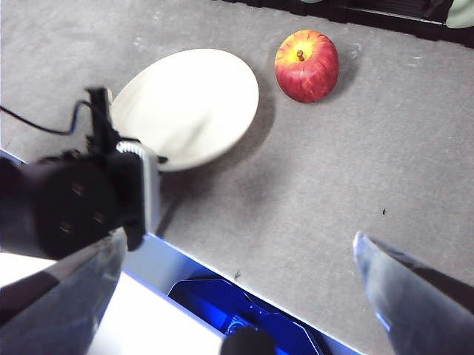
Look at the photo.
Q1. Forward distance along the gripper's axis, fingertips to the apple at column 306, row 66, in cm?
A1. 24.9

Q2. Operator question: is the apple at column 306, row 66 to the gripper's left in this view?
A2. No

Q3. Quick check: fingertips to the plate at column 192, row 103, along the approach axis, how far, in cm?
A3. 34.5

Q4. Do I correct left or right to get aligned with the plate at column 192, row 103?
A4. left

